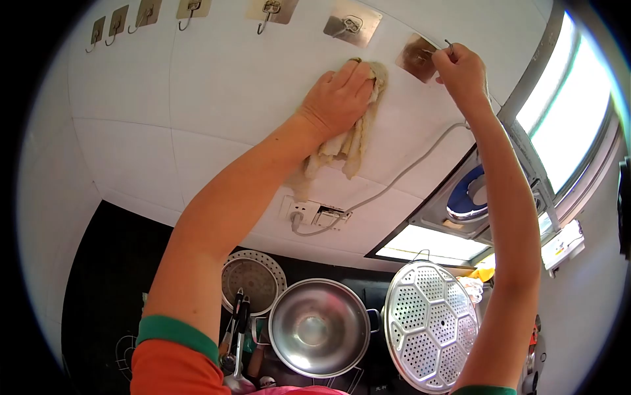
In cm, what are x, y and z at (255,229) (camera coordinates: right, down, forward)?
(-22.8, 7.0, 62.6)

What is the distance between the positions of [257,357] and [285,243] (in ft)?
1.23

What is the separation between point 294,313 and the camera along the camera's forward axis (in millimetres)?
551

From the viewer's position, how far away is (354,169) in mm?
340

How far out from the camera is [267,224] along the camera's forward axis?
2.023ft

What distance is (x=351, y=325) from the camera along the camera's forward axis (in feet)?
1.83

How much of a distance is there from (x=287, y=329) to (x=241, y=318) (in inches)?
5.41

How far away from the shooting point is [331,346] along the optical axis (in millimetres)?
517

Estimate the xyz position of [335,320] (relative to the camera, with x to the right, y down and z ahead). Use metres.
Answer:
(0.032, 0.356, 0.575)

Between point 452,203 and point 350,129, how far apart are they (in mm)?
412

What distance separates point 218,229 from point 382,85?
0.28m

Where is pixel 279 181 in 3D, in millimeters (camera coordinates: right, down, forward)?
(-56, -32, 241)

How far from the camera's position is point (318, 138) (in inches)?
10.18

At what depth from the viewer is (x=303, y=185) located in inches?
15.39

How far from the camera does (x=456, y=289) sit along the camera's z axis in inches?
24.58

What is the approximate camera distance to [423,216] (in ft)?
1.64
